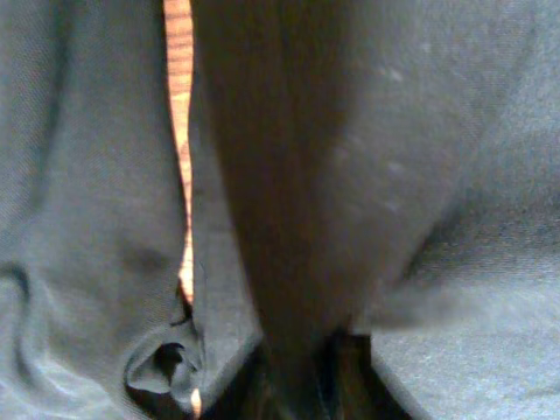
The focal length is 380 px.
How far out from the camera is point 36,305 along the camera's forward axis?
0.182 meters

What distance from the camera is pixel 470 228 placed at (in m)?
0.134

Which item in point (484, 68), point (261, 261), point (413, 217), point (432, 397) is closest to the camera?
point (484, 68)

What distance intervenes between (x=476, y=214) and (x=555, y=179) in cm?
2.7

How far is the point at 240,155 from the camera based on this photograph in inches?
5.32

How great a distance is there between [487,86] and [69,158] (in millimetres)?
147

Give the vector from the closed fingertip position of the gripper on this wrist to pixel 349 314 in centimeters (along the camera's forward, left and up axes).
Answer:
(7.3, -2.4, -1.3)

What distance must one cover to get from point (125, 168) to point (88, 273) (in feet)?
0.179

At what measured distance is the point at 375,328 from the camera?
17.0cm

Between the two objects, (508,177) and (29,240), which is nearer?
(508,177)

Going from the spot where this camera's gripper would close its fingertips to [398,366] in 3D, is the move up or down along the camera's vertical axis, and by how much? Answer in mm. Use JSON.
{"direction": "down", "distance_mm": 43}

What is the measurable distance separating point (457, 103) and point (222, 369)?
170 mm

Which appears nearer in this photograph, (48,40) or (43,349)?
(48,40)

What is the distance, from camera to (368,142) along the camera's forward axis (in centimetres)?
12.4

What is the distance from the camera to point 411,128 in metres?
0.119

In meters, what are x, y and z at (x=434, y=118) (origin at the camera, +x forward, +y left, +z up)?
(0.116, -0.049, 0.029)

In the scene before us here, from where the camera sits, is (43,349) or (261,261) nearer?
(261,261)

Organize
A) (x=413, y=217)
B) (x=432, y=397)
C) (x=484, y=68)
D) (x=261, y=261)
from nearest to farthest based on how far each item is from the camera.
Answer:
(x=484, y=68)
(x=413, y=217)
(x=261, y=261)
(x=432, y=397)

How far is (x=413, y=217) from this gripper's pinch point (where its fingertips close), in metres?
0.066

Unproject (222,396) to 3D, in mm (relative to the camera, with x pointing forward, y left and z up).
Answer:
(61, 9, -30)

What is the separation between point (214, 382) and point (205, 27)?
0.174 m

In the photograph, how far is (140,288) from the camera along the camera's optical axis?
0.172 metres

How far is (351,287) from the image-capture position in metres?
0.159

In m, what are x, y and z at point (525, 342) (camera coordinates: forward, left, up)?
(0.158, -0.109, -0.059)

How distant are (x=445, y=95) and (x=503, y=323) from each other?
0.105 meters

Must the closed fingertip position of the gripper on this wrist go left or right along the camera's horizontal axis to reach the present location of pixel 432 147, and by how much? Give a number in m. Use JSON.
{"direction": "right", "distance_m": 0.043}

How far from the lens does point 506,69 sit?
4.10 inches
